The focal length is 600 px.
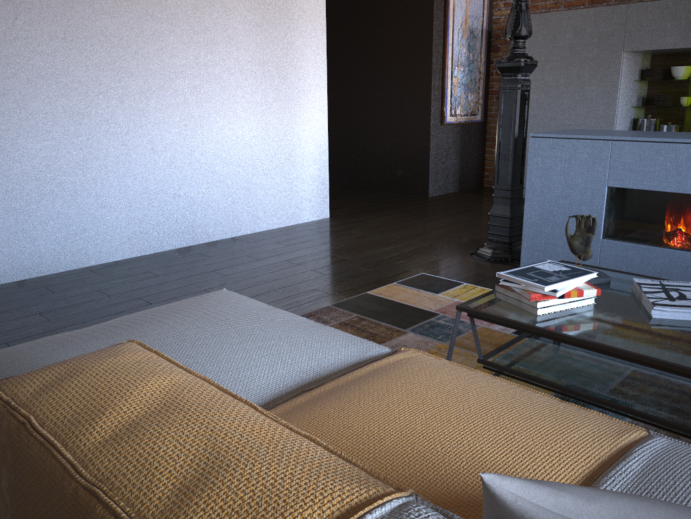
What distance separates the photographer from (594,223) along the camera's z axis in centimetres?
225

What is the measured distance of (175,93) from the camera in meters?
4.18

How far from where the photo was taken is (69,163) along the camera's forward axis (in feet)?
12.3

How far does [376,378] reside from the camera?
57.4 inches

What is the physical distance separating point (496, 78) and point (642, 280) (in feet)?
17.5

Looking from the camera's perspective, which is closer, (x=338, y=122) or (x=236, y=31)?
(x=236, y=31)

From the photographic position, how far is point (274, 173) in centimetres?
493

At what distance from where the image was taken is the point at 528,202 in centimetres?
364

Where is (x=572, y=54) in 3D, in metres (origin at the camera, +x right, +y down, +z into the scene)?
(2.10, -1.93, 5.54)

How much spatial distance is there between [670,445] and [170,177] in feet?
12.2

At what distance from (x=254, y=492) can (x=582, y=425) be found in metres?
0.86

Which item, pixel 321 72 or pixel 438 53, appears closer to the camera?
pixel 321 72

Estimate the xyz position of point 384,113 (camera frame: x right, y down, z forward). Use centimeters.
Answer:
(44, -168, 672)

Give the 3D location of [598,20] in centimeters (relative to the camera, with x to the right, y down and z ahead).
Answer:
(225, -216, 533)

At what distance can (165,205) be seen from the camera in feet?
14.0

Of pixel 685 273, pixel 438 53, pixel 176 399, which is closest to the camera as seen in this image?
pixel 176 399

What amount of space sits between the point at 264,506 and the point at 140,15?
397cm

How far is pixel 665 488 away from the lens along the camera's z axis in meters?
1.02

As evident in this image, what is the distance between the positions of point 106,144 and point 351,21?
3.86 metres

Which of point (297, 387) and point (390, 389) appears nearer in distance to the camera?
point (390, 389)

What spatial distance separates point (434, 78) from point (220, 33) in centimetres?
262

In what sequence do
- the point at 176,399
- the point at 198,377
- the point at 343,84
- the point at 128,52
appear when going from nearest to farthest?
the point at 176,399 → the point at 198,377 → the point at 128,52 → the point at 343,84

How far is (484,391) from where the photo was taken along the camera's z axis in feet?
4.57
